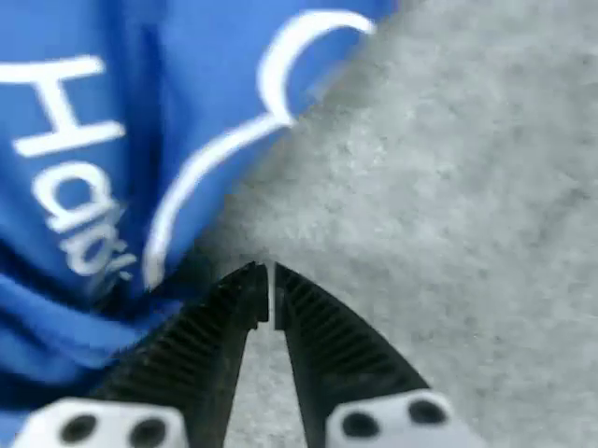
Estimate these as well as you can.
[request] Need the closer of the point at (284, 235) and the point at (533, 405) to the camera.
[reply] The point at (284, 235).
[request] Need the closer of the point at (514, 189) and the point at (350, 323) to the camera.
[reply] The point at (350, 323).
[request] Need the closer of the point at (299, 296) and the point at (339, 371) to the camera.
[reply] The point at (339, 371).
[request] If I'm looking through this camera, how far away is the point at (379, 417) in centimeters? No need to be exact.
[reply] 8cm.
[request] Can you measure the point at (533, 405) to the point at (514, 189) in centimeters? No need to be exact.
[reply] 11cm.
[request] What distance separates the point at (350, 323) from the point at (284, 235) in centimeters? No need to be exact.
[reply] 5cm.
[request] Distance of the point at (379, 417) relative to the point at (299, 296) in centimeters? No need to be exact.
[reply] 5cm.
